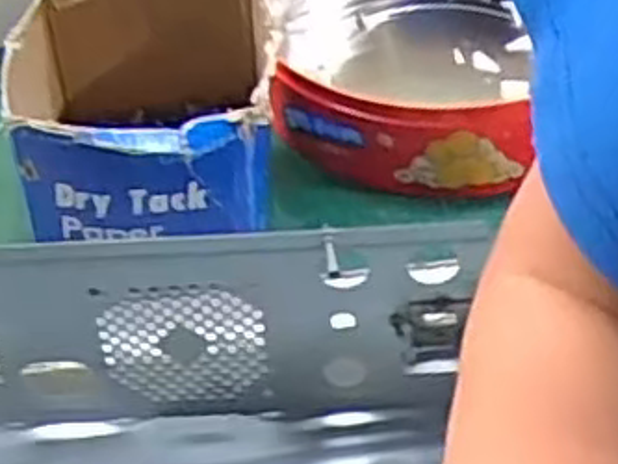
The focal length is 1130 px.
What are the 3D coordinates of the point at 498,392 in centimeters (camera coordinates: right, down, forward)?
(4.8, 4.1, 28.8)

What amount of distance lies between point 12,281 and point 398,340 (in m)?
0.173

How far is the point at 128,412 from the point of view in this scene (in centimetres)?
54.2

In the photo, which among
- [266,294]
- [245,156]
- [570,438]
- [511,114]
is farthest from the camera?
[511,114]

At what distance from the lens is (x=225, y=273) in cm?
48.3

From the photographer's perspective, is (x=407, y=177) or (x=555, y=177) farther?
(x=407, y=177)

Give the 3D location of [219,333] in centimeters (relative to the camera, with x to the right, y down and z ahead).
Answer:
(-4.0, 4.6, 50.7)

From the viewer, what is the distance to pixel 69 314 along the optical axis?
19.59 inches

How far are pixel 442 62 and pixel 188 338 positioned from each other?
368 millimetres

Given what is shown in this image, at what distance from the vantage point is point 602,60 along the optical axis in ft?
0.874

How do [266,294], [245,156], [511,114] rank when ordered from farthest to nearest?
1. [511,114]
2. [245,156]
3. [266,294]

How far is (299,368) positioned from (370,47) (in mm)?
341

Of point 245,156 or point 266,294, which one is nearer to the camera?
point 266,294

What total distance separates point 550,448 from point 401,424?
26.0cm

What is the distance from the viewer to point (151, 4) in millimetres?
656

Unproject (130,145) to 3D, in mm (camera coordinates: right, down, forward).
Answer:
(-88, -43, 553)

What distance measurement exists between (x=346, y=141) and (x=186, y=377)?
20.6 centimetres

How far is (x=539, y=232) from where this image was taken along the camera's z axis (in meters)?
0.300

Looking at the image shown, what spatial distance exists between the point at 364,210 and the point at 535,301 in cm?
38.4

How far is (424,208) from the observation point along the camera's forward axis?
2.177ft

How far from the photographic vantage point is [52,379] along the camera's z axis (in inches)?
20.68

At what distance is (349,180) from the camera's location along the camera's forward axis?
691 millimetres

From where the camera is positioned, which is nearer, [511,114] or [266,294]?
[266,294]
